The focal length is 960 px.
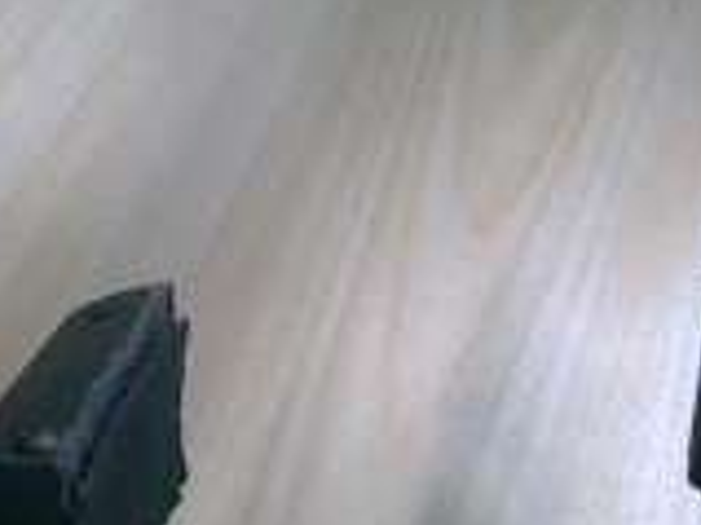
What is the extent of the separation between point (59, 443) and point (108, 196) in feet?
0.273

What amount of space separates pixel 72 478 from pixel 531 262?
99 mm

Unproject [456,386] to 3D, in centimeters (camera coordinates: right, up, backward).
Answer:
(1.5, -1.8, -14.0)

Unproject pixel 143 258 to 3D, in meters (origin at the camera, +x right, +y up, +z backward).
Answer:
(-0.031, 0.001, -0.143)

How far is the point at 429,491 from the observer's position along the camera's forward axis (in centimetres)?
13.1

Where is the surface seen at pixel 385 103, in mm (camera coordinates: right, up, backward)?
(6, 27, -165)

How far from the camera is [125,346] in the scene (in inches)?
3.32

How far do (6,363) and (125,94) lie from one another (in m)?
0.050

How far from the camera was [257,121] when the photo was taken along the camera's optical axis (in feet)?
0.521

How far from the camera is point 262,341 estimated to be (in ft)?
0.455

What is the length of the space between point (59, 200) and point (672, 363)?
0.097m

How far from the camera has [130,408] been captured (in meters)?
0.081

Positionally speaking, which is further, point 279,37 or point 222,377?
point 279,37

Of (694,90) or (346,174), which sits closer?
(346,174)

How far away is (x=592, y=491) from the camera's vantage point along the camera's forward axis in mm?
134

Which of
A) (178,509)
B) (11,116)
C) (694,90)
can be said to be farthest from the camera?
(694,90)

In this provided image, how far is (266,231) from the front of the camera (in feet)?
0.487

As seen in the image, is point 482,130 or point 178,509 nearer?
point 178,509

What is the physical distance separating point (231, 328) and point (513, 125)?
6.3 cm

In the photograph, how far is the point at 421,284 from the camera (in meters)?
0.148

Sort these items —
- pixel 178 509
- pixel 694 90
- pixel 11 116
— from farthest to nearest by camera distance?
pixel 694 90
pixel 11 116
pixel 178 509

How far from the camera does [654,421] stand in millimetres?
142

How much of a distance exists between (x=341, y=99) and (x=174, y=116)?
0.028 m
